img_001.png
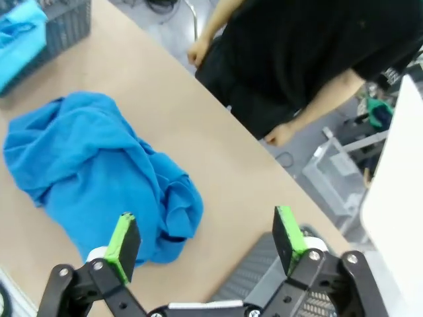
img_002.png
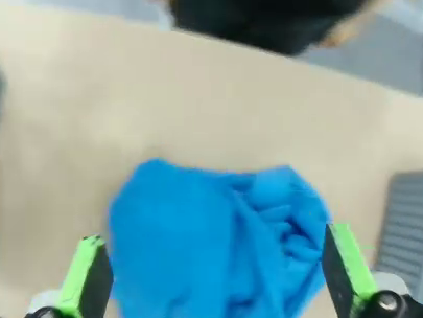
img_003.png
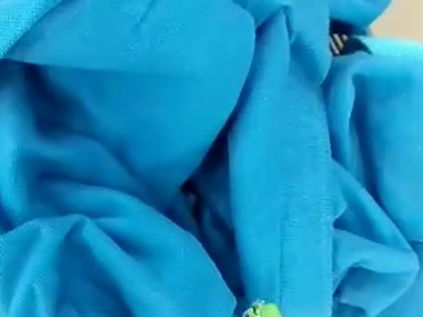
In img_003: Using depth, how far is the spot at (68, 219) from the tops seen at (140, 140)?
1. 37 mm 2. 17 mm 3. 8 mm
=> 1. 37 mm
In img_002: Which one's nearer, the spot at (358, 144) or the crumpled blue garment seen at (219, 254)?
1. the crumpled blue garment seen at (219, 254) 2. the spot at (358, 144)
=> 1. the crumpled blue garment seen at (219, 254)
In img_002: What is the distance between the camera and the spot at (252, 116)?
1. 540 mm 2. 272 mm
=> 1. 540 mm
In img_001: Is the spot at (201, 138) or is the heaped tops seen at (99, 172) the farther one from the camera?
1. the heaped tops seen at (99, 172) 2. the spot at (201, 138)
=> 2. the spot at (201, 138)
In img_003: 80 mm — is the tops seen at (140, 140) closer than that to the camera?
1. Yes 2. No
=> 2. No
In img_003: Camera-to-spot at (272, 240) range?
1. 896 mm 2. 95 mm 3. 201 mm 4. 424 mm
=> 3. 201 mm
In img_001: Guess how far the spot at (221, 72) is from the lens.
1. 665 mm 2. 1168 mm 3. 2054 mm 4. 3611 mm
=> 1. 665 mm
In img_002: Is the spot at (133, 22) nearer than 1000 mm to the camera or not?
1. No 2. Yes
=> 2. Yes
